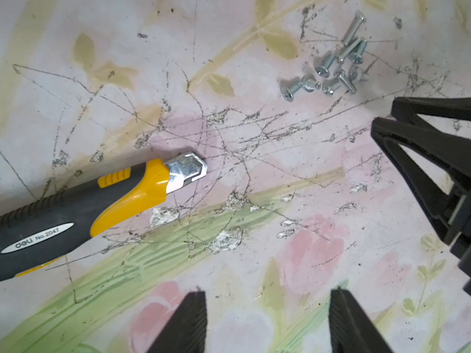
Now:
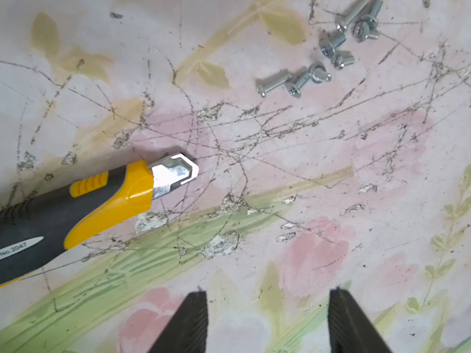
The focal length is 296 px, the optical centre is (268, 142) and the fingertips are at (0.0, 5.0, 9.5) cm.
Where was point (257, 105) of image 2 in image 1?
[258, 111]
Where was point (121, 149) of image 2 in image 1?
[141, 149]
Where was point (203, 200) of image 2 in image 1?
[210, 196]
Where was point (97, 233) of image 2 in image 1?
[118, 224]
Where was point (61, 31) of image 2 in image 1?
[97, 48]
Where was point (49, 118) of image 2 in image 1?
[82, 121]
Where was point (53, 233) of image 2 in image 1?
[82, 220]
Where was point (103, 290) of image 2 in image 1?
[119, 282]
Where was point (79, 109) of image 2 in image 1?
[108, 113]
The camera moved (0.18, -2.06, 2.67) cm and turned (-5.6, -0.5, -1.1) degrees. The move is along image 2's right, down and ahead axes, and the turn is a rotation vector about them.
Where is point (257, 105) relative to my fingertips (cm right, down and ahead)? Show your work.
In image 1: (258, 111)
Lens distortion: small
With the camera's turn undone = (258, 111) rotated by (5.6, 0.5, 1.1) degrees = (261, 81)
Parallax in y = 81 - 105 = -24 px
Pixels from centre = 81 - 142 = -61 px
Depth = (focal length × move down - pixels from centre × move ahead) / parallax = (296 × (-2.06) - (-61) × 2.67) / (-24) = (-609.76 - (-162.87)) / (-24) = -446.89 / (-24) = 18.6 cm
Right of the camera = (x - centre x) × depth / focal length = (257 - 268) × 18.6 / 296 = -0.7 cm
Down from the camera = (y - centre y) × depth / focal length = (105 - 142) × 18.6 / 296 = -2.3 cm
Offset = (right, down, depth) - fingertips = (-0.7, -2.3, 18.6) - (0.0, 5.0, 9.5) = (-0.7, -7.3, 9.1) cm
Between the fingers? no
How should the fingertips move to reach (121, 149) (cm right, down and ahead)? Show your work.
In image 1: (141, 149)
Lens distortion: small
With the camera's turn undone = (141, 149) rotated by (5.6, 0.5, 1.1) degrees = (144, 118)
Parallax in y = 118 - 149 = -31 px
Pixels from centre = 118 - 142 = -24 px
Depth = (focal length × move down - pixels from centre × move ahead) / parallax = (296 × (-2.06) - (-24) × 2.67) / (-31) = (-609.76 - (-64.08)) / (-31) = -545.68 / (-31) = 17.6 cm
Right of the camera = (x - centre x) × depth / focal length = (121 - 268) × 17.6 / 296 = -8.7 cm
Down from the camera = (y - centre y) × depth / focal length = (149 - 142) × 17.6 / 296 = 0.4 cm
Offset = (right, down, depth) - fingertips = (-8.7, 0.4, 17.6) - (0.0, 5.0, 9.5) = (-8.7, -4.6, 8.1) cm
Between the fingers? no
